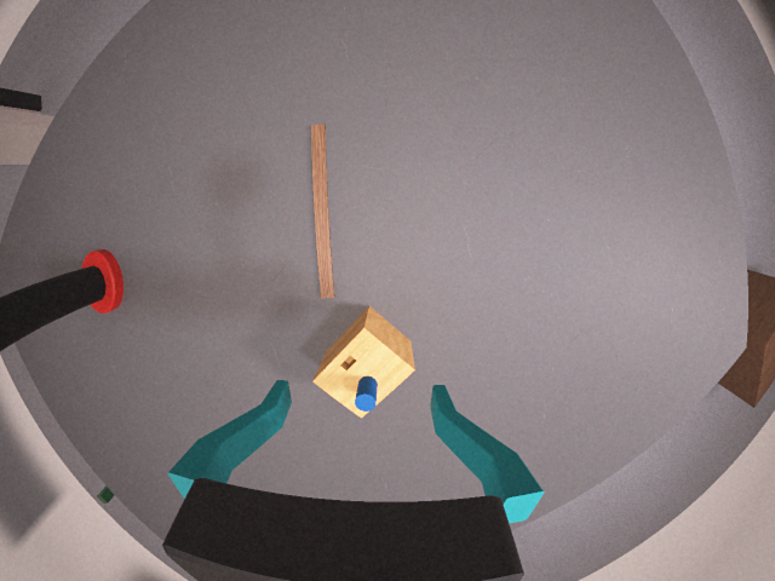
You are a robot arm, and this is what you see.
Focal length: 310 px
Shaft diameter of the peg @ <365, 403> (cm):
1.7 centimeters
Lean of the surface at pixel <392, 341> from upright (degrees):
0 deg
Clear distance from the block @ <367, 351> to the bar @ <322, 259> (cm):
3.2 centimeters
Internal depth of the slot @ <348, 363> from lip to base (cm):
1.3 centimeters
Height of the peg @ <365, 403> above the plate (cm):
3.0 centimeters
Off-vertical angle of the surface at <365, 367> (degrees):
90 deg
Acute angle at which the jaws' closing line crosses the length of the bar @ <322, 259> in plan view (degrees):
86 deg
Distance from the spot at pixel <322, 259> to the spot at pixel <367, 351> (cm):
10.5 centimeters
